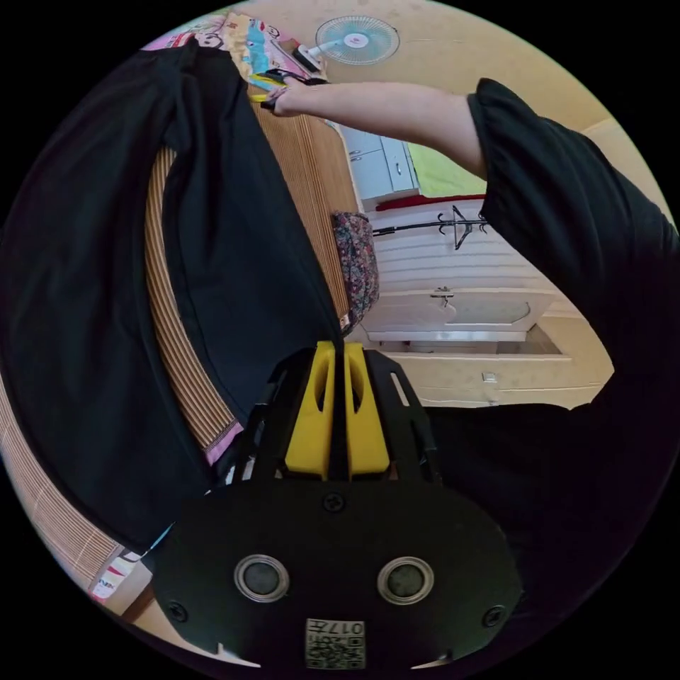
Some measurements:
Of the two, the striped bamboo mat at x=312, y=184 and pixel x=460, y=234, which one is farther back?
The more distant is pixel x=460, y=234.
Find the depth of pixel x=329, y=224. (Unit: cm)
Its depth is about 64.2 cm.
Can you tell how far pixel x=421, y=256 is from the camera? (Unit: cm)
It's 204.5 cm away.
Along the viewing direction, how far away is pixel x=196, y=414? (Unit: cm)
Roughly 27.8 cm from the viewpoint.
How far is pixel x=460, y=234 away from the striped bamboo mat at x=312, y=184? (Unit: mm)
I get 1851 mm.
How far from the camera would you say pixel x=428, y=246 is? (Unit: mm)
The camera is 1927 mm from pixel x=428, y=246.
